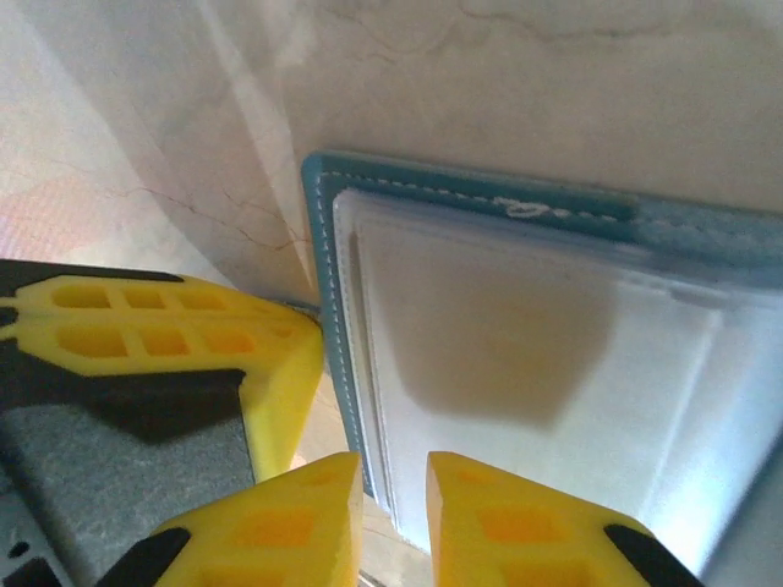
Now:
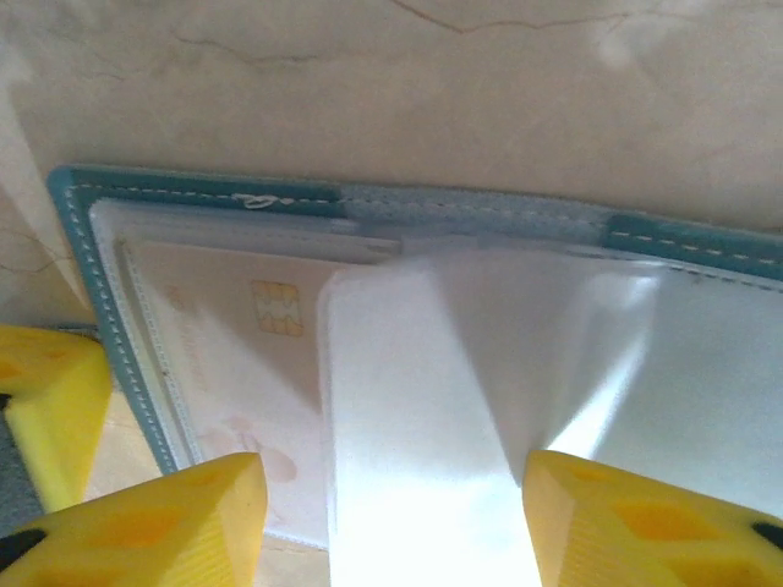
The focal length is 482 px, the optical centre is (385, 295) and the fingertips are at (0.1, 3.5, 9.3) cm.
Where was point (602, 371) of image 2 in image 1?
out of view
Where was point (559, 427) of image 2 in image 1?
out of view
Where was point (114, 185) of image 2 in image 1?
[363, 175]
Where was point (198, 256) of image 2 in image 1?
[440, 263]
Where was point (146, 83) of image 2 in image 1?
[417, 66]
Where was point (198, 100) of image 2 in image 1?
[473, 85]
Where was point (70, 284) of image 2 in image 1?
[303, 265]
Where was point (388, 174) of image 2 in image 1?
[712, 190]
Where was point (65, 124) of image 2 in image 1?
[327, 108]
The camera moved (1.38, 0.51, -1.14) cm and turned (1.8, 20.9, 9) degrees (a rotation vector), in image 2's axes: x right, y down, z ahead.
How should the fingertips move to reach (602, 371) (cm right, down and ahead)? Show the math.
In image 1: out of view, so can't triangulate
Depth by eye ≈ 8.7 cm
Right of the camera = (x - centre x) × depth / focal length = (602 - 385) × 8.7 / 482 = 3.9 cm
Down from the camera = (y - centre y) × depth / focal length = (371 - 295) × 8.7 / 482 = 1.4 cm
From the fingertips = (right, down, depth) - fingertips = (3.9, 1.4, 8.7) - (0.1, 3.5, 9.3) = (3.8, -2.1, -0.6) cm
Between the fingers? no
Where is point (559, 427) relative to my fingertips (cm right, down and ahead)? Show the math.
In image 1: out of view, so can't triangulate
Depth by eye ≈ 9.3 cm
Right of the camera = (x - centre x) × depth / focal length = (559 - 385) × 9.3 / 482 = 3.4 cm
Down from the camera = (y - centre y) × depth / focal length = (427 - 295) × 9.3 / 482 = 2.5 cm
From the fingertips = (right, down, depth) - fingertips = (3.4, 2.5, 9.3) - (0.1, 3.5, 9.3) = (3.3, -1.0, 0.0) cm
Between the fingers? maybe
